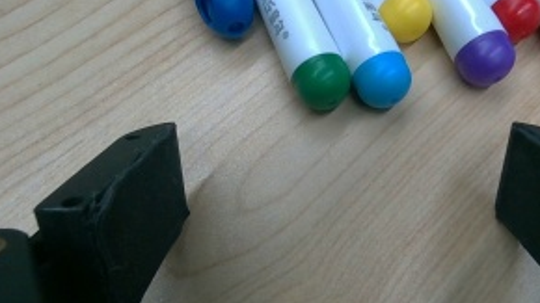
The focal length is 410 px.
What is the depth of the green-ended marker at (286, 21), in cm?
11.0
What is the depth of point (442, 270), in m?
0.095
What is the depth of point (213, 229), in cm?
9.9
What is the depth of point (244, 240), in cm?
9.8
